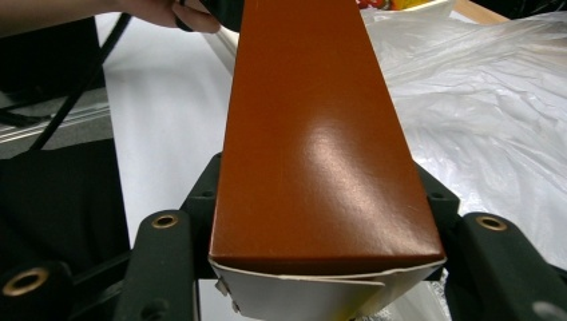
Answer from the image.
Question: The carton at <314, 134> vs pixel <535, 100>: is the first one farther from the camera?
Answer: No

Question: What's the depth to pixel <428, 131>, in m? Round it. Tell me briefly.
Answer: The camera sees pixel <428, 131> at a depth of 0.28 m.

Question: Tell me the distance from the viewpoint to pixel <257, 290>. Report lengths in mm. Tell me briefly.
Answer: From the viewpoint of this photo, pixel <257, 290> is 76 mm away.

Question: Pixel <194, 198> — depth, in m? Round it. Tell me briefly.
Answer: Pixel <194, 198> sits 0.08 m from the camera.

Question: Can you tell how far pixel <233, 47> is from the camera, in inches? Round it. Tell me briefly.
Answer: Relative to the camera, pixel <233, 47> sits at a depth of 14 in.

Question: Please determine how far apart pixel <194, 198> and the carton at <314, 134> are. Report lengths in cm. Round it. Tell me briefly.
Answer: A straight line from pixel <194, 198> to the carton at <314, 134> would be 4 cm long.

